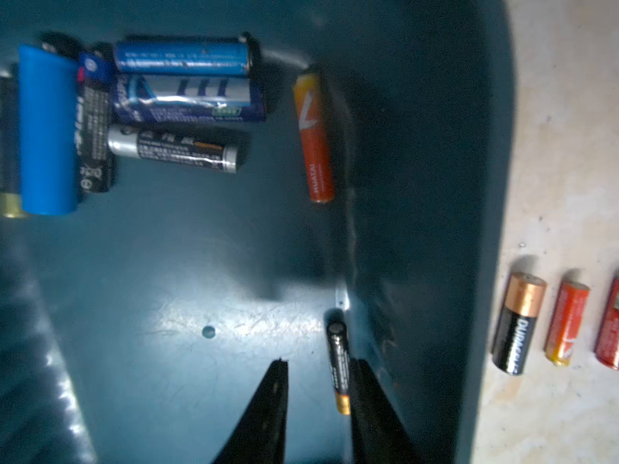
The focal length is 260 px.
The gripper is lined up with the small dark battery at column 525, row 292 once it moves 10.0 cm to the right and 0.6 cm up.
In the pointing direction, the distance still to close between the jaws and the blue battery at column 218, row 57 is 4.0 cm.
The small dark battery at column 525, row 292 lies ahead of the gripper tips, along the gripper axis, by 3.8 cm.
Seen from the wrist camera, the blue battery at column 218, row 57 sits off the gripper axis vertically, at 9.7 cm up.
